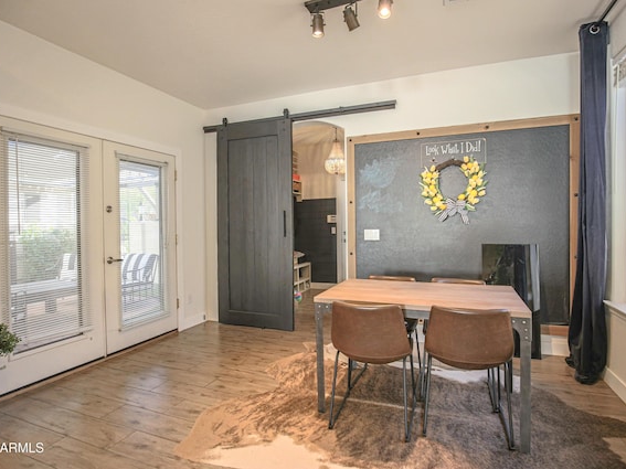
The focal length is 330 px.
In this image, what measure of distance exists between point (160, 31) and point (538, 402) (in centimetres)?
413

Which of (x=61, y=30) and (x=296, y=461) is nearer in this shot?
(x=296, y=461)

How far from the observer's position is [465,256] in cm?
341

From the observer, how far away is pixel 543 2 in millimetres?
2371

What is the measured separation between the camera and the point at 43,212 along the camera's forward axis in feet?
9.33

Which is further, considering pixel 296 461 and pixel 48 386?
pixel 48 386

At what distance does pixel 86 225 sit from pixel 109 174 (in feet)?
1.87

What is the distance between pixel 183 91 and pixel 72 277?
2.40m

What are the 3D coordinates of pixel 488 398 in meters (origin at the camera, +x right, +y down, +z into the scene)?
(1.30, 1.22, 2.38)

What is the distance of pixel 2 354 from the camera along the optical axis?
7.35ft

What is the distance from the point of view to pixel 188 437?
2065 mm

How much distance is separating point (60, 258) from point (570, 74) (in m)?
5.05

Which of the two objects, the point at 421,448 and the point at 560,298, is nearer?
the point at 421,448

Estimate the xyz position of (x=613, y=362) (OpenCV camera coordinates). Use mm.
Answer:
(2351, 1002, 2503)

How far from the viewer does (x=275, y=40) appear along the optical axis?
287cm

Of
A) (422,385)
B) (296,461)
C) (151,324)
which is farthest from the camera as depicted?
(151,324)

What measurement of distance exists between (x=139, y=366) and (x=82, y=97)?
261 cm

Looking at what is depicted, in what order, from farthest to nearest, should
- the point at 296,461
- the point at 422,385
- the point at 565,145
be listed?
the point at 565,145 → the point at 422,385 → the point at 296,461

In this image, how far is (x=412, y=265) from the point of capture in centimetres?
361

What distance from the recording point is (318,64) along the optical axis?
3.32 meters

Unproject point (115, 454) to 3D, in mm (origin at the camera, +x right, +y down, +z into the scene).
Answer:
(-1157, 1288, 1934)

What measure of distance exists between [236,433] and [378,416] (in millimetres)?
939

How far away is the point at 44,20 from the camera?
2557mm
